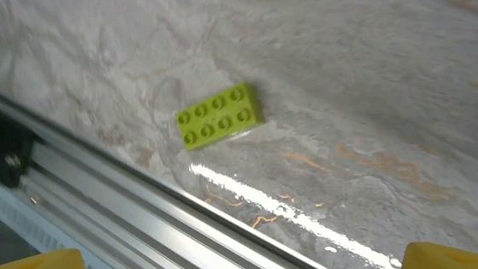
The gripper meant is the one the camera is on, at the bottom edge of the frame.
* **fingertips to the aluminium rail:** 209 millimetres
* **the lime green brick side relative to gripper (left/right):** left
